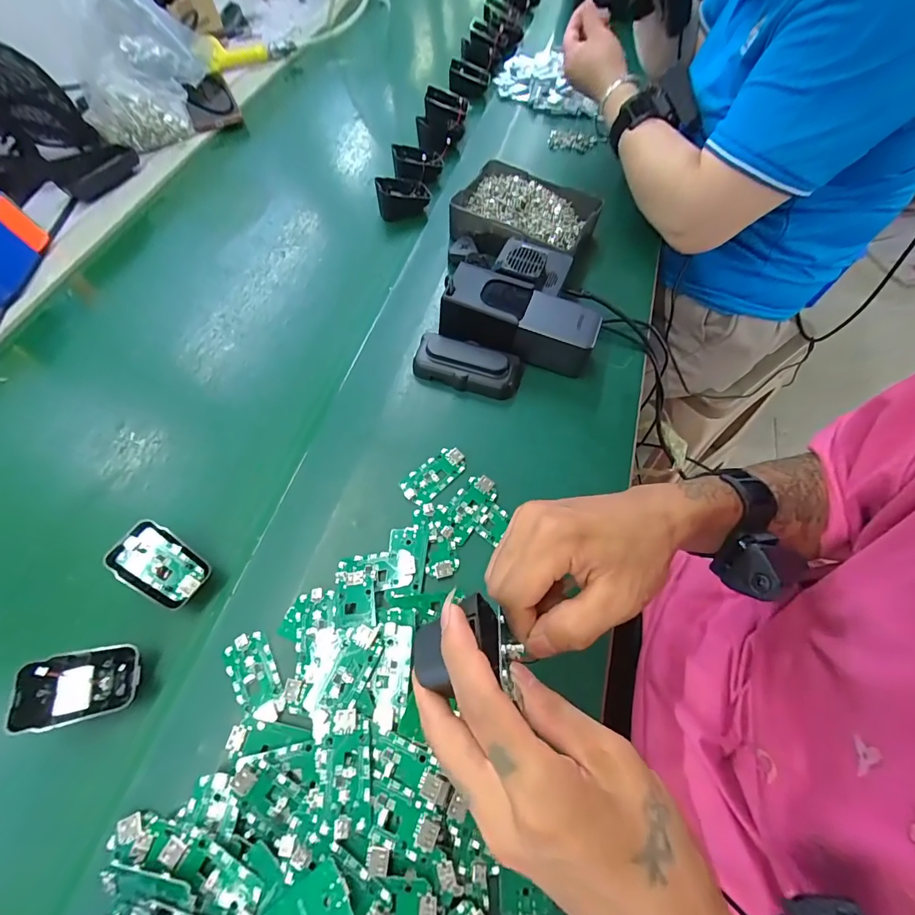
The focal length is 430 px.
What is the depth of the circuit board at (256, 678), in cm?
31.3
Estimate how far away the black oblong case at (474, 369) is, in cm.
43.4
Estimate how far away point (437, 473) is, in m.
0.388
